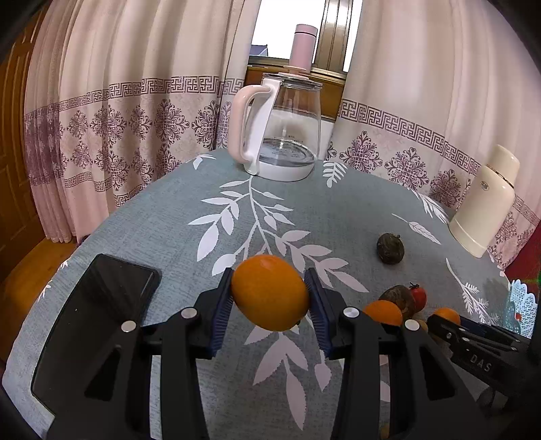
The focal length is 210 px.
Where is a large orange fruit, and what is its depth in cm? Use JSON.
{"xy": [269, 290], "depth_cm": 9.2}
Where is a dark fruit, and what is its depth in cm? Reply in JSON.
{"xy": [389, 246], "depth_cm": 22.8}
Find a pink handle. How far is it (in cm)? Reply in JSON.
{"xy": [245, 95], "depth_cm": 25.8}
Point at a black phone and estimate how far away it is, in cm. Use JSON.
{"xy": [113, 292], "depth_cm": 13.0}
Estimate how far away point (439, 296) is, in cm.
19.0
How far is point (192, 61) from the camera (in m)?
0.409
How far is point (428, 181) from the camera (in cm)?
46.5
